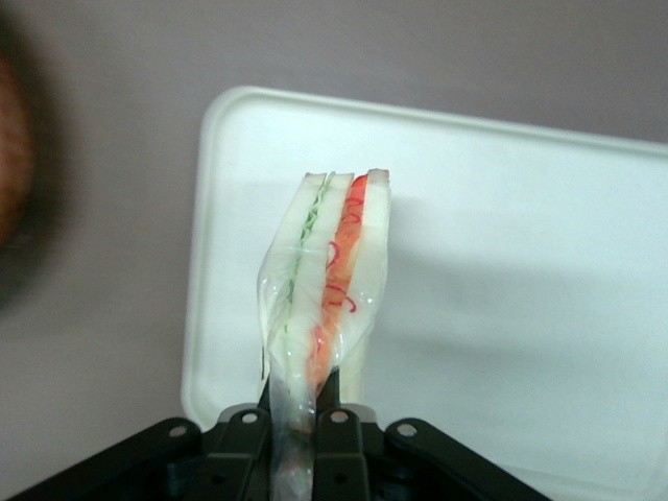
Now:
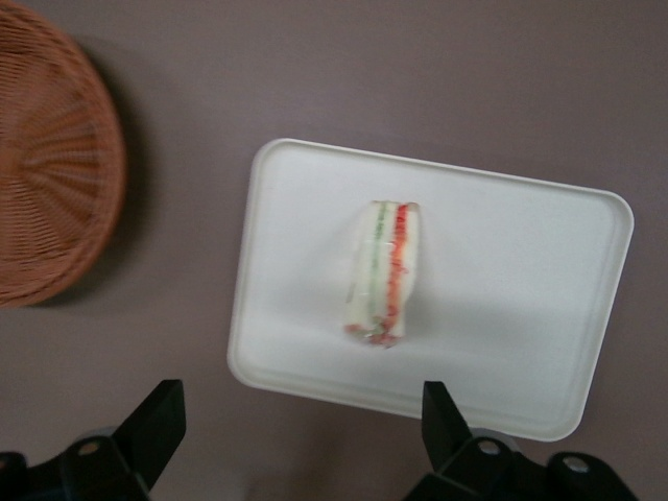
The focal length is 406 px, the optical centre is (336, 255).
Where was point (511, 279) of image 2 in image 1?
[582, 289]
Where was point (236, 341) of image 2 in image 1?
[194, 374]
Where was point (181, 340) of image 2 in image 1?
[122, 372]
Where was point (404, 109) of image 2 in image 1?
[424, 37]
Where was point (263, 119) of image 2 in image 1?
[217, 61]
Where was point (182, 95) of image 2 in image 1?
[98, 28]
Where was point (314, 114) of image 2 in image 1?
[290, 50]
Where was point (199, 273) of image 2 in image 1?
[141, 284]
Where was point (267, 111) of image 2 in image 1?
[222, 48]
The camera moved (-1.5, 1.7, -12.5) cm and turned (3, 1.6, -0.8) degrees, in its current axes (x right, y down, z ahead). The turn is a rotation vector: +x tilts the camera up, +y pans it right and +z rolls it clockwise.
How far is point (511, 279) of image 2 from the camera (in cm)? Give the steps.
In image 1: (582, 289)
Lens distortion: small
Corrected for the turn = (582, 289) rotated by (-3, -1.6, 0.8) degrees = (568, 313)
Parallax in x = 568 − 511 = 57 px
Pixels from centre = 568 − 336 = 232 px
Depth = (focal length × move right − pixels from centre × move ahead) ÷ parallax = (406 × (-1.5) − 232 × (-12.5)) ÷ 57 = (-609 − (-2900)) ÷ 57 = 2291 ÷ 57 = 40.2 cm
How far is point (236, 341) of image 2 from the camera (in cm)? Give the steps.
In image 1: (194, 374)
Lens distortion: small
Corrected for the turn = (194, 374) rotated by (-3, -1.6, 0.8) degrees = (177, 397)
Parallax in x = 177 − 236 = -59 px
Pixels from centre = 177 − 336 = -159 px
Depth = (focal length × move right − pixels from centre × move ahead) ÷ parallax = (406 × (-1.5) − (-159) × (-12.5)) ÷ (-59) = (-609 − 1987.5) ÷ (-59) = -2596.5 ÷ (-59) = 44.0 cm
